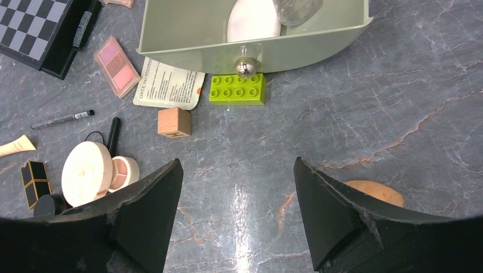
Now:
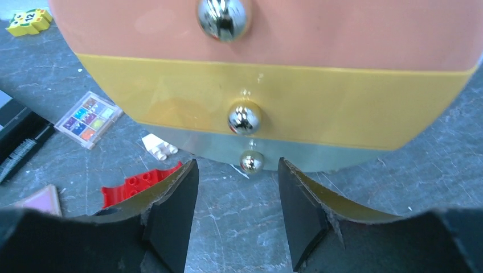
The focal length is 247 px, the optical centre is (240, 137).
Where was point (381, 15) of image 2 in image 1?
out of view
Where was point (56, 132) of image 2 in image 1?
[103, 6]
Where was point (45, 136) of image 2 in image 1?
[96, 10]
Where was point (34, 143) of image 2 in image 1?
[90, 13]
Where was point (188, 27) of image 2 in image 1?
out of view
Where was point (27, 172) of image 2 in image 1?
[93, 37]
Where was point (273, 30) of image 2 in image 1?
out of view
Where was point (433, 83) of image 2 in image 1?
out of view
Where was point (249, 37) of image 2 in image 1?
out of view
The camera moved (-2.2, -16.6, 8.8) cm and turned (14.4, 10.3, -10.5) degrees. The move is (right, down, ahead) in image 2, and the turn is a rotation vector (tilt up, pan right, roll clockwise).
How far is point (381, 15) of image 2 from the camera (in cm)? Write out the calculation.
Match in image 1: out of view, so can't triangulate
Depth by eye ≈ 9.8 cm
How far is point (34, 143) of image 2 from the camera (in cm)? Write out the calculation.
Match in image 1: (90, 13)
Lens distortion: small
Without the rotation = (90, 13) rotated by (-14.4, -10.3, 10.5) degrees = (64, 45)
Parallax in y = 45 − 143 = -98 px
Pixels from centre = 45 − 137 = -92 px
Depth = (focal length × move down − pixels from centre × move ahead) ÷ parallax = (247 × (-16.6) − (-92) × 8.8) ÷ (-98) = (-4100.2 − (-809.6)) ÷ (-98) = -3290.6 ÷ (-98) = 33.6 cm
